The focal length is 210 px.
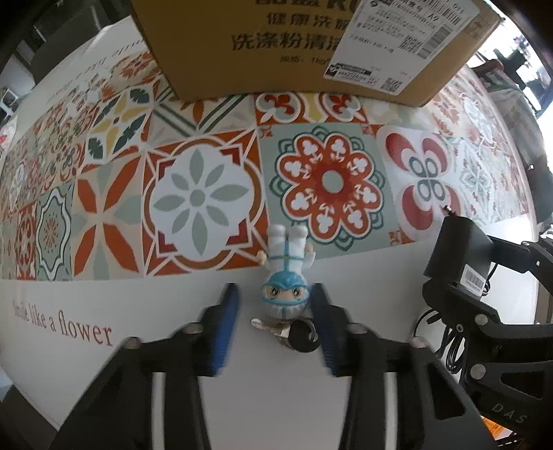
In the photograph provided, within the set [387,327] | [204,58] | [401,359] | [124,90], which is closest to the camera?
[401,359]

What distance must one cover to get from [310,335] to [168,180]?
0.459 ft

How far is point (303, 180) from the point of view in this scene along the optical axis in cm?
13.7

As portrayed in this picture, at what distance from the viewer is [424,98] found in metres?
0.132

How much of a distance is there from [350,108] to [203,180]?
131 millimetres

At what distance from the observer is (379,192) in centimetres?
13.7

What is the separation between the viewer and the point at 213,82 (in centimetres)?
12.4

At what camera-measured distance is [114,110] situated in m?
0.143

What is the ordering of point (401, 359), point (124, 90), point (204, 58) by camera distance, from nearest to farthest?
point (401, 359), point (204, 58), point (124, 90)

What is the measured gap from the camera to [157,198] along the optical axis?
13.2 centimetres

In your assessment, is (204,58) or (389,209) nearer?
(204,58)

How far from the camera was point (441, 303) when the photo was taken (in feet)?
0.279

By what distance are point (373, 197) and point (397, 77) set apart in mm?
106

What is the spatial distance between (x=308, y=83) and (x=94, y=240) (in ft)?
0.696

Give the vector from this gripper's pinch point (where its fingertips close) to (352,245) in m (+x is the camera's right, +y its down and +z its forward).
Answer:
(0.051, -0.028, 0.001)

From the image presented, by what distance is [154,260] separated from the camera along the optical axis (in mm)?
127

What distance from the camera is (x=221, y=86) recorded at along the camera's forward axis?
0.423 ft

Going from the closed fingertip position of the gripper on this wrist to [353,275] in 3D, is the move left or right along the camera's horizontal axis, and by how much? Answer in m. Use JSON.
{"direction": "right", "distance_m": 0.052}

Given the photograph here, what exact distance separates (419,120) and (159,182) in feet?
0.778

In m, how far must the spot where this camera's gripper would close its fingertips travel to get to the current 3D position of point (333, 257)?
0.043

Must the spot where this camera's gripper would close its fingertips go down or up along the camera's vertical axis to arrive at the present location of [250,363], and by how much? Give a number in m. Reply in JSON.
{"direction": "down", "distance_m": 0.049}

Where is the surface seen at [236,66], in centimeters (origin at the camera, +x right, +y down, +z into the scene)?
(-2.6, -11.6, 11.0)

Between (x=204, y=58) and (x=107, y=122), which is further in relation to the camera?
(x=107, y=122)

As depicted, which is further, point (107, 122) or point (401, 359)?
point (107, 122)

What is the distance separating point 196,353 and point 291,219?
0.094 m

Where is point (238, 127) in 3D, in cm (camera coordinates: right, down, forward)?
(-2.6, -7.9, 14.1)

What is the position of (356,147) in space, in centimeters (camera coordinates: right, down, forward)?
(6.2, -6.6, 14.1)
